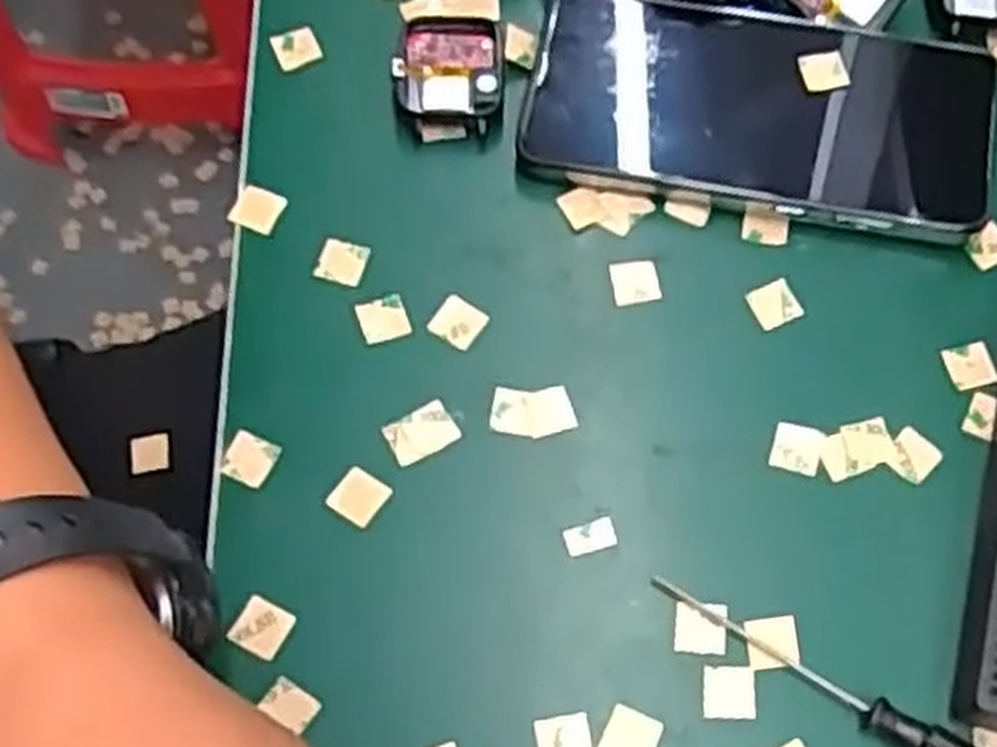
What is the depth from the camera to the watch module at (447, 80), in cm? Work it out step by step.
Edges: (445, 17), (445, 140)
True size across the line of sight ≈ 4.4 cm
Apparent size = 140 - 17 = 123 px
Focal length ≈ 1140 px
Distance = focal length × true size / apparent size = 1140 × 4.4 / 123 = 40.8 cm
